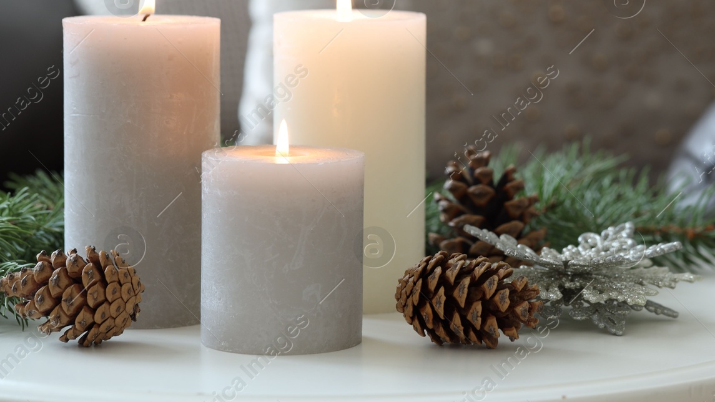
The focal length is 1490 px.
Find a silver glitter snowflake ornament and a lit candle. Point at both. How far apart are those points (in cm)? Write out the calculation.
Silver glitter snowflake ornament: at (594, 274), depth ≈ 70.6 cm
Lit candle: at (141, 145), depth ≈ 67.0 cm
Offset across the image ≈ 21.5 cm
Depth offset = 70.6 − 67.0 = 3.6 cm
Total distance = √(offset across the image² + depth offset²) = √(21.5² + 3.6²) = 21.8 cm
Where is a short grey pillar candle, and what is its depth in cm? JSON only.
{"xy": [281, 250], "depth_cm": 62.6}
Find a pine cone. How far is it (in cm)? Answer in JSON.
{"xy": [466, 300], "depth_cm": 64.3}
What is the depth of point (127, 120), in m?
0.668
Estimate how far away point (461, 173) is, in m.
0.776
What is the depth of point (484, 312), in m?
0.644
